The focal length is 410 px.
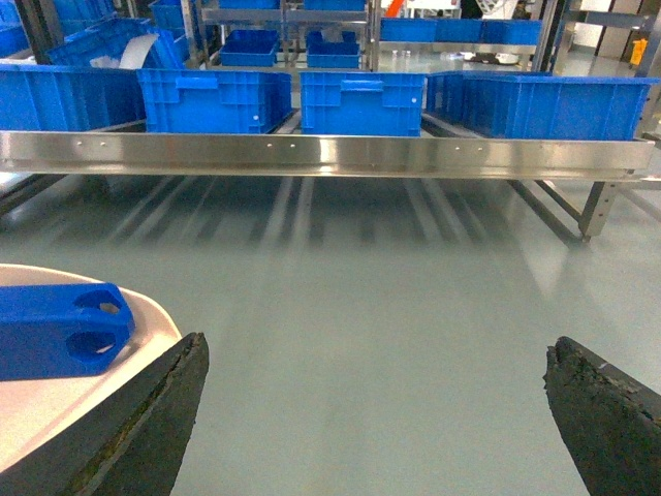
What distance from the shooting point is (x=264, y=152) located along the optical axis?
1014 millimetres

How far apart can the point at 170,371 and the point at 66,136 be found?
114.2 centimetres

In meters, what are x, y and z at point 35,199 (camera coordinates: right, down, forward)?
(-1.147, -0.223, 1.550)

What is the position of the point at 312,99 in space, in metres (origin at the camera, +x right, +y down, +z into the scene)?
(-0.066, -0.401, 1.039)

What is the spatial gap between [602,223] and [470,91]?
60.0 cm

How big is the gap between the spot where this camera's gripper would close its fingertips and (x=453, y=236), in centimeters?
124.6

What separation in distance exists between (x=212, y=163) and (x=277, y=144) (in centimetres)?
17.1

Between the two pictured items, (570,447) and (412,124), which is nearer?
(570,447)

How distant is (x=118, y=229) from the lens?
4.416 feet

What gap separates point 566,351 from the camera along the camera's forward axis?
9.3 centimetres

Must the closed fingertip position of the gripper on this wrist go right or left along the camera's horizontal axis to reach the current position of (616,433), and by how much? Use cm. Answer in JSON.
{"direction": "right", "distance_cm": 4.4}

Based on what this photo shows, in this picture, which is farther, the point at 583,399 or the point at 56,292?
the point at 56,292

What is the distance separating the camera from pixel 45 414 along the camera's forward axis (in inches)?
8.98

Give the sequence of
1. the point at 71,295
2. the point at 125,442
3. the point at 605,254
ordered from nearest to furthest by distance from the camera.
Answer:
the point at 125,442, the point at 71,295, the point at 605,254

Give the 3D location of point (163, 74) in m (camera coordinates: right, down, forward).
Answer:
(-0.440, -0.463, 1.031)

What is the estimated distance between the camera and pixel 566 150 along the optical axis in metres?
1.03

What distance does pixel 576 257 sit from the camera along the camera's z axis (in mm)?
1190

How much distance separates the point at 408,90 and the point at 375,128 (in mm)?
122

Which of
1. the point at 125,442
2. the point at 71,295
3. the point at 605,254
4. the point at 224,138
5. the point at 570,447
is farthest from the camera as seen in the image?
the point at 605,254

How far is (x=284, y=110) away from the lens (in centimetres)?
153.3

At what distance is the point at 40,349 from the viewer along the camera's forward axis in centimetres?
23.5

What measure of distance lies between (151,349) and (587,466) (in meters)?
0.25

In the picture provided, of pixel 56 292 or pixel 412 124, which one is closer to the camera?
pixel 56 292

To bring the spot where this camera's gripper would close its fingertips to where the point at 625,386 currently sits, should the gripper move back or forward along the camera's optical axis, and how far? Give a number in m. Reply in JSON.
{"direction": "back", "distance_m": 0.021}

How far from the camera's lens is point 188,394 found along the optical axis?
0.293 feet

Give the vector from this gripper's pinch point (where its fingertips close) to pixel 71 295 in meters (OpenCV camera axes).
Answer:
(-0.172, -0.001, 0.149)

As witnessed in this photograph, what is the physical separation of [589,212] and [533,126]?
44.7cm
